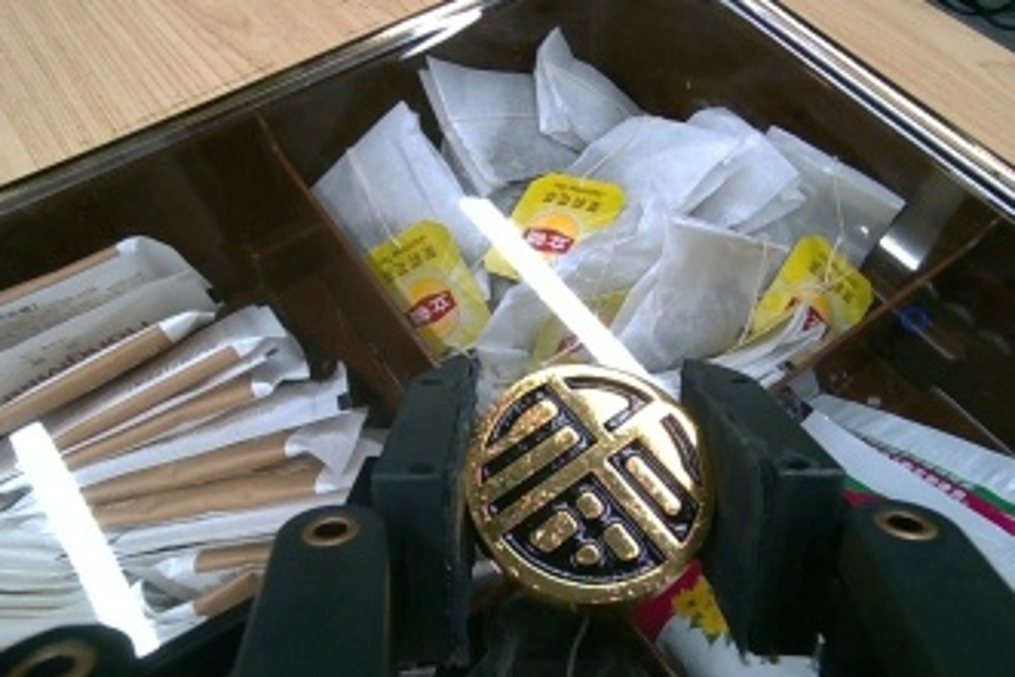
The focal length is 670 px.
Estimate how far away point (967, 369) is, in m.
0.174
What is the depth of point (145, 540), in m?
0.118
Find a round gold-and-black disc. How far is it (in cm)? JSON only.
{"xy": [587, 476], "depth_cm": 8.4}
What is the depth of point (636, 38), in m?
0.199
